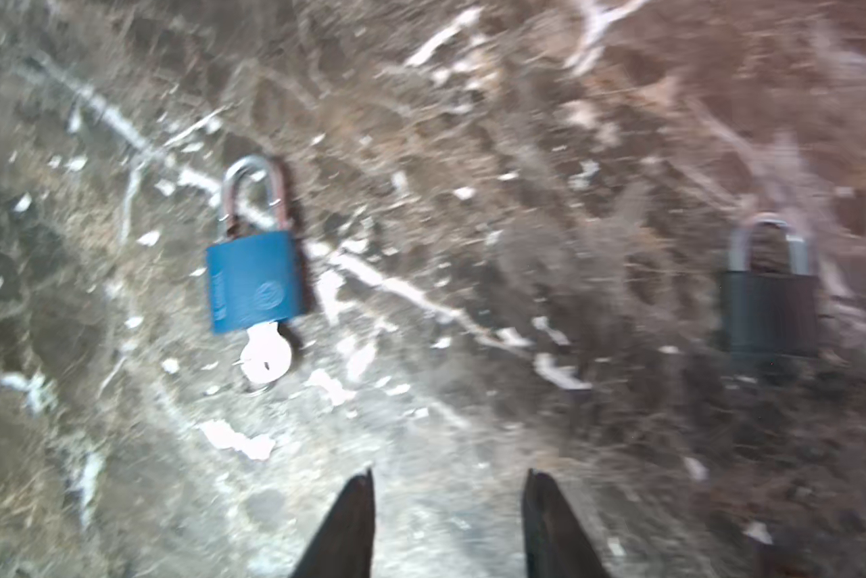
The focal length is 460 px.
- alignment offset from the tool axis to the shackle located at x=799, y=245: Right: 0.14 m; up: 0.00 m.
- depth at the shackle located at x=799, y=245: 0.18 m.
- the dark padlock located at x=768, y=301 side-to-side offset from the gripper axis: Right: 0.12 m.
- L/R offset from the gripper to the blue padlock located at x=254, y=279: Left: 0.08 m.
